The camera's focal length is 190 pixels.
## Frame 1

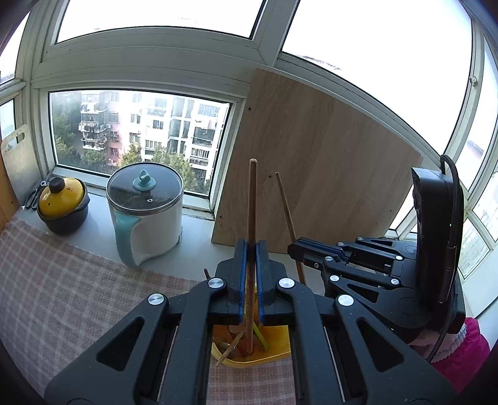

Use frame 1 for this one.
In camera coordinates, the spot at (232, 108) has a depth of 0.402m.
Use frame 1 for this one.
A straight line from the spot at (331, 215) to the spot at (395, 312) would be 0.411m long.
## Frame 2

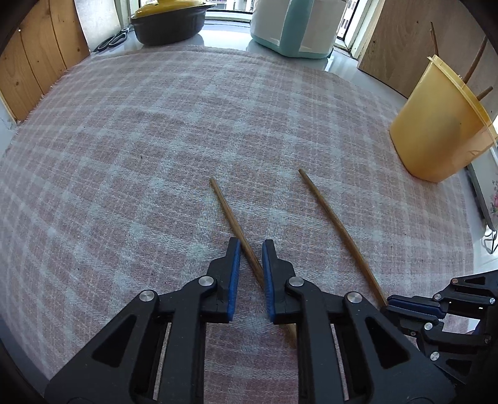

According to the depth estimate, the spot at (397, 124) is 0.191m from the camera.
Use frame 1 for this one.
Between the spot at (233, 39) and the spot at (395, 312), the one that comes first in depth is the spot at (395, 312).
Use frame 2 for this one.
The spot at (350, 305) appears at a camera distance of 0.060m.
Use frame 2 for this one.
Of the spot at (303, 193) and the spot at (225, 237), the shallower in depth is the spot at (225, 237).
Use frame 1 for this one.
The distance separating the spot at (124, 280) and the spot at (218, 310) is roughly 0.372m.
